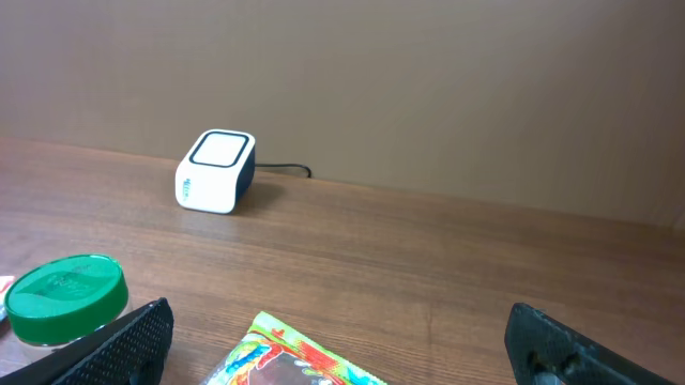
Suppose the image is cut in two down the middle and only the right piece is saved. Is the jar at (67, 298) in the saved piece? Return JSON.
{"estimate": "no"}
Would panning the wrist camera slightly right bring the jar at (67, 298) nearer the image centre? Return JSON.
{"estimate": "no"}
